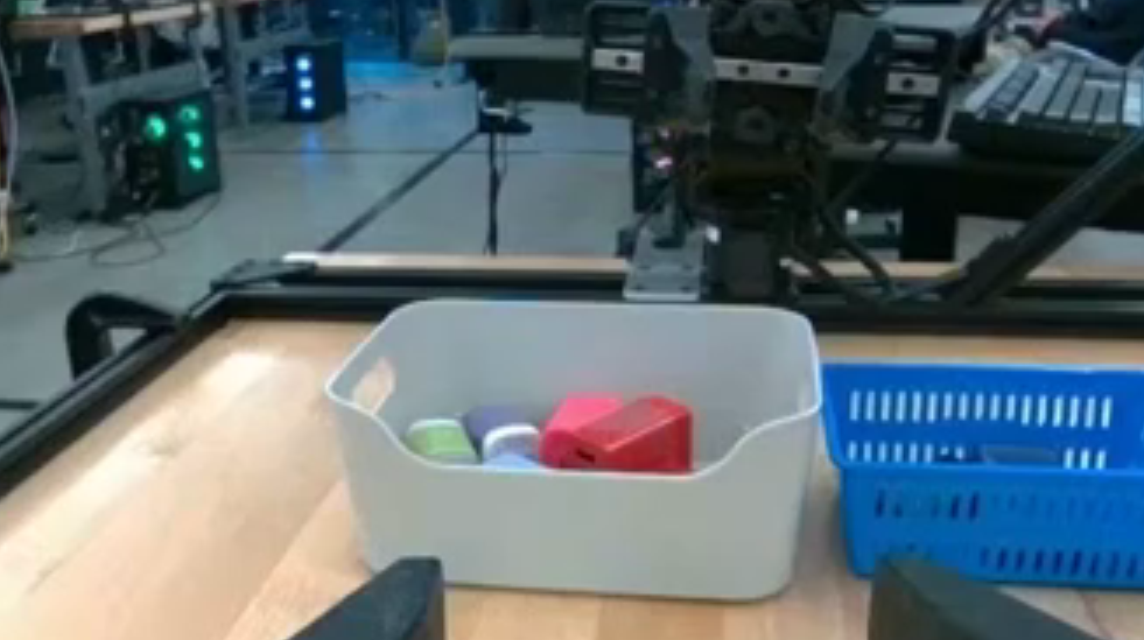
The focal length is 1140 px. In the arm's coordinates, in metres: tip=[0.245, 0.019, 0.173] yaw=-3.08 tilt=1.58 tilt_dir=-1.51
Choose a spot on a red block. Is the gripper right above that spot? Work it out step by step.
Red block: pixel (634, 438)
Going straight down, the gripper lands: below the picture
Error right in the picture ≈ 0.023 m
Error up in the picture ≈ 0.354 m
Picture right, in the arm's axes = (cos(yaw), sin(yaw)) = (cos(-3.08), sin(-3.08)) = (-0.998, -0.062)
Picture up, in the arm's axes = (-sin(yaw), cos(yaw)) = (0.062, -0.998)
Move = error right · picture right + error up · picture up = 0.023 · (-0.998, -0.062) + 0.354 · (0.062, -0.998) = (-0.001, -0.355) m
Goal = tip + move = (0.245, 0.019) + (-0.001, -0.355) = (0.244, -0.336) m
Distance to move = √((-0.001)² + (-0.355)²) = 0.355 m
Lined up (within 0.02 m)? 0.355 ≥ 0.02, so no
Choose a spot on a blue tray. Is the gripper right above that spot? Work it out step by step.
Blue tray: pixel (1040, 473)
Going straight down, the gripper lands: below the picture
Error right in the picture ≈ 0.169 m
Error up in the picture ≈ 0.289 m
Picture right, in the arm's axes = (cos(yaw), sin(yaw)) = (cos(-3.08), sin(-3.08)) = (-0.998, -0.062)
Picture up, in the arm's axes = (-sin(yaw), cos(yaw)) = (0.062, -0.998)
Move = error right · picture right + error up · picture up = 0.169 · (-0.998, -0.062) + 0.289 · (0.062, -0.998) = (-0.151, -0.299) m
Goal = tip + move = (0.245, 0.019) + (-0.151, -0.299) = (0.094, -0.280) m
Distance to move = √((-0.151)² + (-0.299)²) = 0.335 m
Lined up (within 0.02 m)? 0.335 ≥ 0.02, so no
